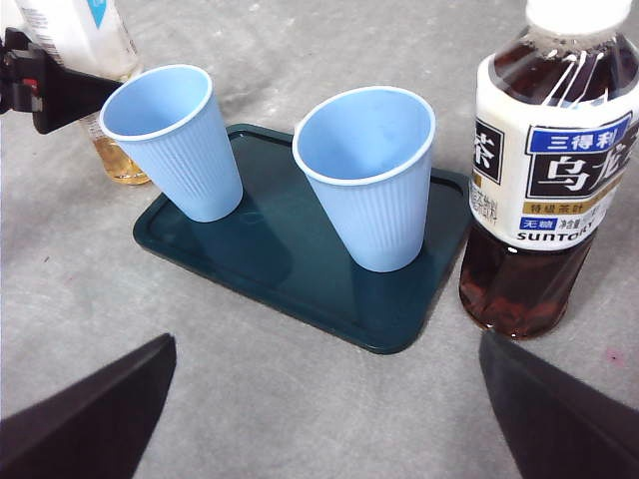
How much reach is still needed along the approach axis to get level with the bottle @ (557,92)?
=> 5.5 cm from the fingertips.
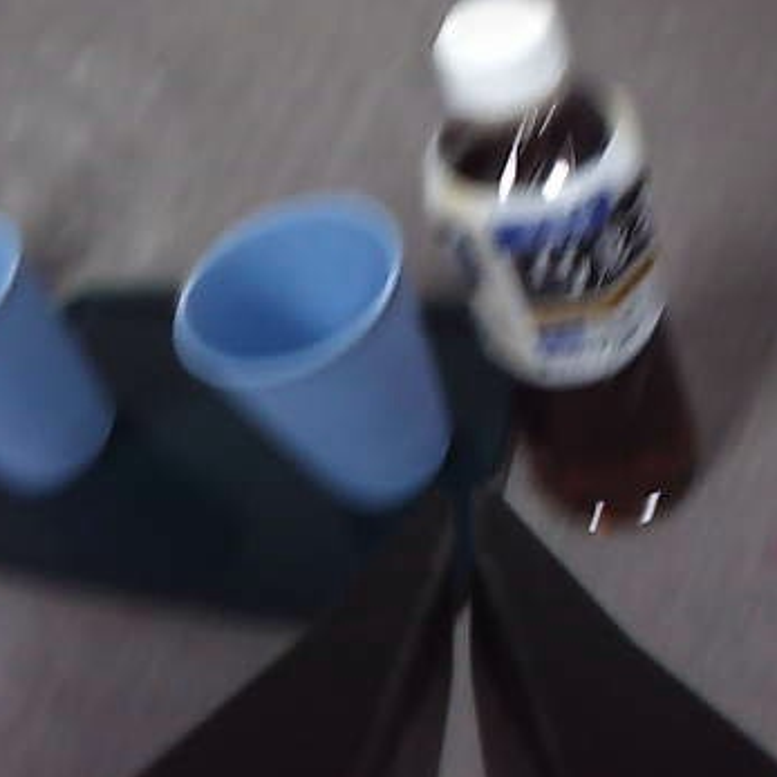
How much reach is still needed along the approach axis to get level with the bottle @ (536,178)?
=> 13.6 cm from the fingertips.
